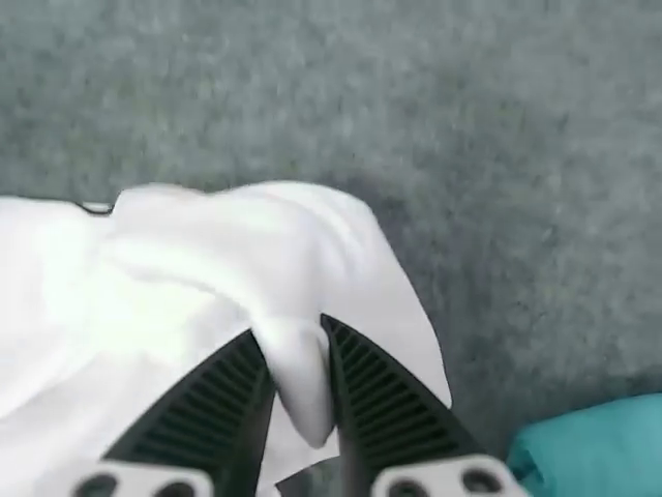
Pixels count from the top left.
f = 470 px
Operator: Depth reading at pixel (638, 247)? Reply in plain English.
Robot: Roughly 8.6 inches.
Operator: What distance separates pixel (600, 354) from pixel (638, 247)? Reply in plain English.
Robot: About 2.2 inches apart.
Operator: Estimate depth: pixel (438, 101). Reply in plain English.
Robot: 8.8 inches, roughly.
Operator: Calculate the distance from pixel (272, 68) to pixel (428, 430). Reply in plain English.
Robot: Straight line: 7.0 inches.
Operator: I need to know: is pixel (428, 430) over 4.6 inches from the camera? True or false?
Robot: False.
